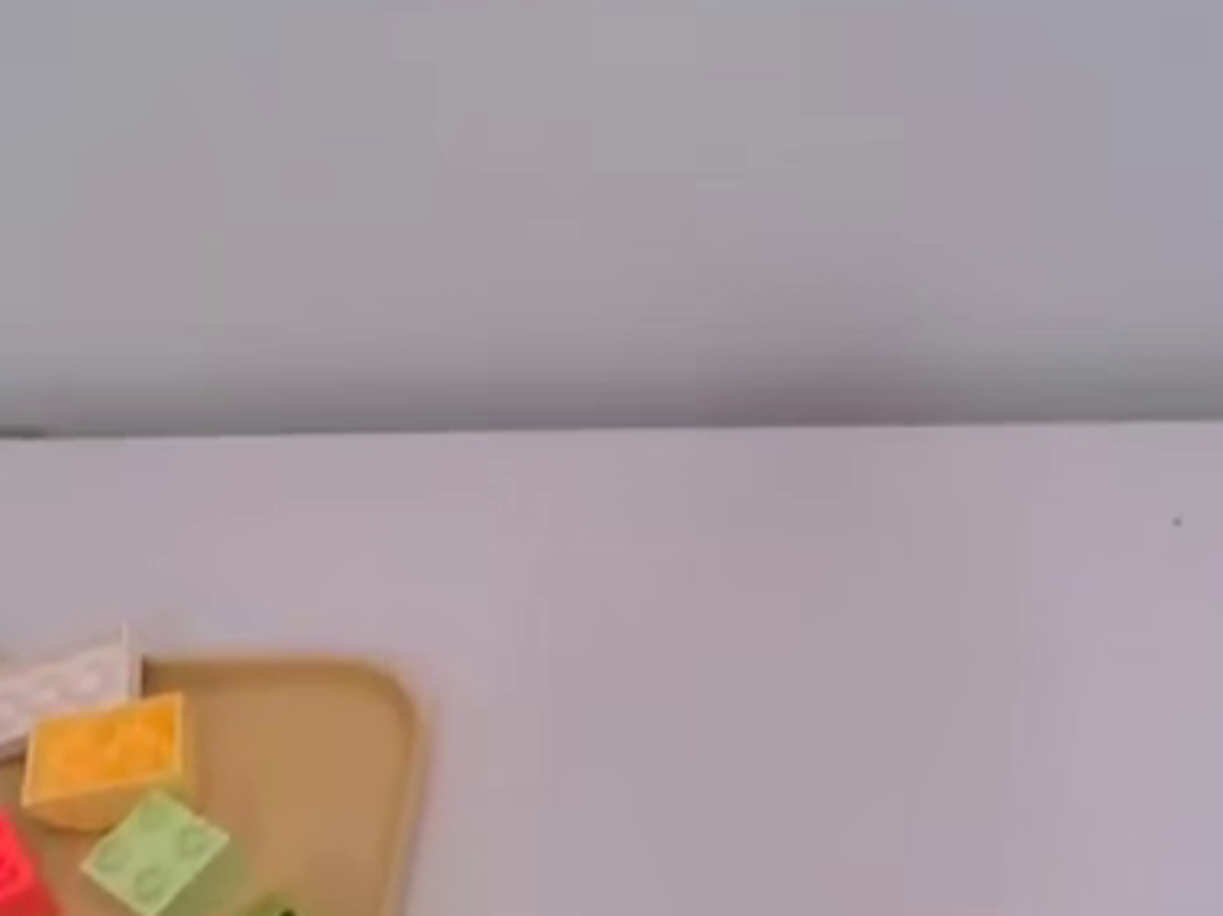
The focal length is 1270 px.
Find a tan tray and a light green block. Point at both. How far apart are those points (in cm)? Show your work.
Tan tray: at (312, 742), depth ≈ 40.3 cm
Light green block: at (160, 849), depth ≈ 35.9 cm
Difference across the image ≈ 4.4 cm
Depth difference = 40.3 - 35.9 = 4.4 cm
Straight-line distance = √(difference across the image² + depth difference²) = √(4.4² + 4.4²) = 6.2 cm
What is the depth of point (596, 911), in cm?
35.2
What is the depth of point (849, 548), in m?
0.43
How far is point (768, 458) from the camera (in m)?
0.47
